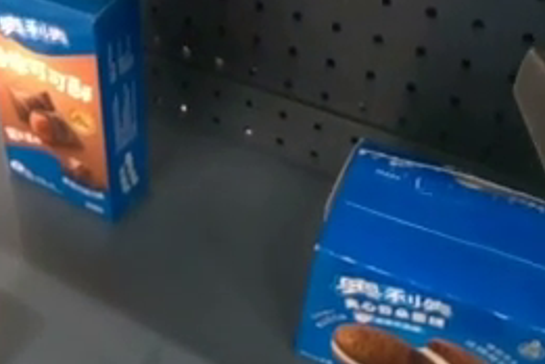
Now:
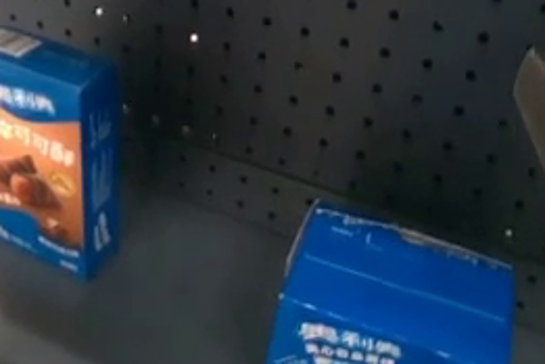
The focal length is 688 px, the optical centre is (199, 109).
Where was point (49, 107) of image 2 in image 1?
[62, 39]
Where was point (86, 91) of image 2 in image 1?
[102, 20]
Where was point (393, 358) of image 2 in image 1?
[443, 317]
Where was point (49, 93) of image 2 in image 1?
[62, 23]
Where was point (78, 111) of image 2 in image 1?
[93, 43]
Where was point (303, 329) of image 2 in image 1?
[342, 283]
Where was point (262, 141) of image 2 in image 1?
[302, 74]
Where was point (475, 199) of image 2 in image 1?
hidden
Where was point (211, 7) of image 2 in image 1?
out of view
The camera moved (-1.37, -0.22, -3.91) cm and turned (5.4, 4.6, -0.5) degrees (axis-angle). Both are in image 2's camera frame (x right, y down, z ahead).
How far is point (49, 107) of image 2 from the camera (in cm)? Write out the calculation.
Match in image 1: (62, 39)
Lens distortion: small
Without the rotation = (62, 39) rotated by (-5.4, -4.6, 0.5) degrees = (5, 102)
Shift in x = 5 - 49 = -44 px
Pixels from centre = 5 - 199 = -194 px
Depth = (focal length * move right - pixels from centre * move ahead) / shift = (688 * (-1.37) - (-194) * (-3.91)) / (-44) = (-942.56 - 758.54) / (-44) = -1701.1 / (-44) = 38.7 cm
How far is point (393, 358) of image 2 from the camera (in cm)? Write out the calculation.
Match in image 1: (443, 317)
Lens distortion: small
Without the rotation = (443, 317) rotated by (-5.4, -4.6, 0.5) degrees = (387, 386)
Shift in y = 386 - 358 = 28 px
Pixels from centre = 386 - 109 = 277 px
Depth = (focal length * move down - pixels from centre * move ahead) / shift = (688 * (-0.22) - 277 * (-3.91)) / 28 = (-151.36 - (-1083.07)) / 28 = 931.71 / 28 = 33.3 cm
